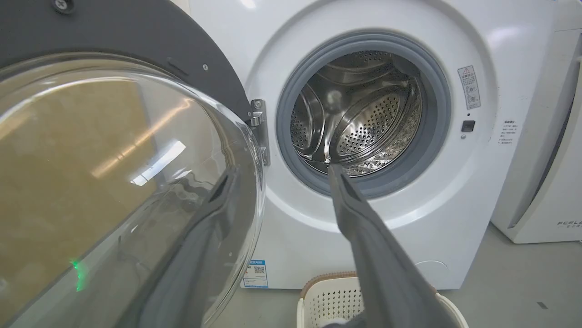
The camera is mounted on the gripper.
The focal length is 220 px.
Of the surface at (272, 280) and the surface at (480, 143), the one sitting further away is the surface at (272, 280).
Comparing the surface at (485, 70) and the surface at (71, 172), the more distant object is the surface at (485, 70).
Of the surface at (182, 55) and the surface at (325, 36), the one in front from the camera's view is the surface at (182, 55).
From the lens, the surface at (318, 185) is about 19.5 inches away.
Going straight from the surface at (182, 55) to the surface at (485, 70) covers 19.2 inches.
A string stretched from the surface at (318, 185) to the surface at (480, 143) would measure 13.1 inches.
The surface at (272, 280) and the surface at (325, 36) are 23.4 inches apart.
